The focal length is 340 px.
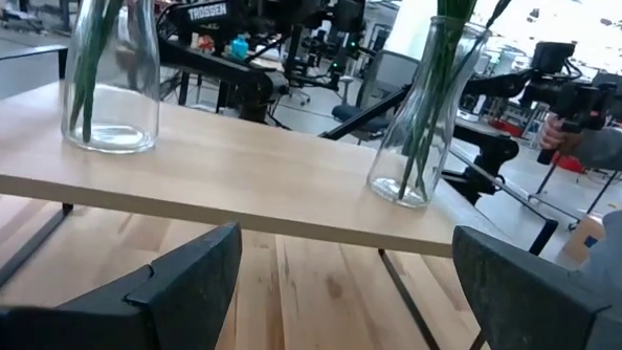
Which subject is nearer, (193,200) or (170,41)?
(193,200)

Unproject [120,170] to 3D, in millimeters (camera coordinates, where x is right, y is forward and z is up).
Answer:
(-117, 211, 3)

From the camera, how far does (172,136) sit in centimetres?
28.0

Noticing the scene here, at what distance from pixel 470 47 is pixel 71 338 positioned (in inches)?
10.95

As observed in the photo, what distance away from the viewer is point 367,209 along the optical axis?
258 millimetres

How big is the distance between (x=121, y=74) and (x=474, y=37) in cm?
24.7

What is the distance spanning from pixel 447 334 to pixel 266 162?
0.907ft

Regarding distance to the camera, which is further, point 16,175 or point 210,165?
point 210,165

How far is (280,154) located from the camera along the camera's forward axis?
1.021 feet

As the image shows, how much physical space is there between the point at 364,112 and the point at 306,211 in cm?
55.8

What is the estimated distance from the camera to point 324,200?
25.1 centimetres

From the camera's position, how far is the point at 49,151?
207 millimetres

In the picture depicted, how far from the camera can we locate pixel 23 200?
37.8cm

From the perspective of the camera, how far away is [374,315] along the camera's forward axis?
36.2 cm

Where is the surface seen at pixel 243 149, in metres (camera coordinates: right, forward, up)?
(-0.058, 0.298, 0.022)

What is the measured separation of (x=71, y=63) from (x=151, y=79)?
46mm

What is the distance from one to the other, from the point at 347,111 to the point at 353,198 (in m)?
2.989

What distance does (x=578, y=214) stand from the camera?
3515 mm

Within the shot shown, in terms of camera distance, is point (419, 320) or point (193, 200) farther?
point (419, 320)

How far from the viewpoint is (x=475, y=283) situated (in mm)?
92

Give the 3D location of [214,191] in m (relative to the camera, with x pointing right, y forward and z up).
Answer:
(-0.062, 0.221, -0.011)

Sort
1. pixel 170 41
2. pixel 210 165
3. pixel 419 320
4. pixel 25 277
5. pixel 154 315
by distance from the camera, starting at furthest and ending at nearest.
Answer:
pixel 170 41
pixel 419 320
pixel 25 277
pixel 210 165
pixel 154 315

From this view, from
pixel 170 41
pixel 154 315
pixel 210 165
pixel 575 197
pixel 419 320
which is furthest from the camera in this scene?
pixel 575 197
